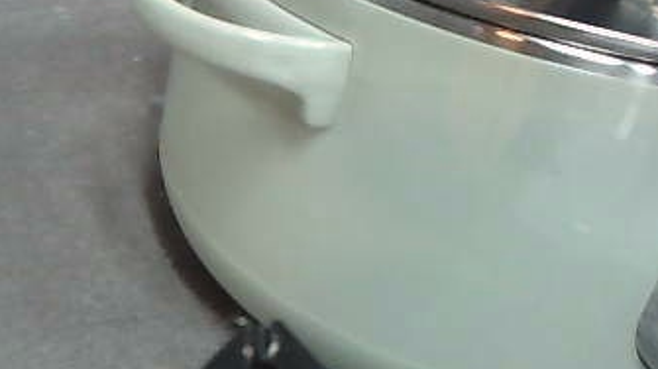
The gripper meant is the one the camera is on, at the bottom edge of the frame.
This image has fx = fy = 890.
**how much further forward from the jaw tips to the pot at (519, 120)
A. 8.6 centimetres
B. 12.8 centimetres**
A

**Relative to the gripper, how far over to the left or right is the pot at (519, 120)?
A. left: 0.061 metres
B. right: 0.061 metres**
B

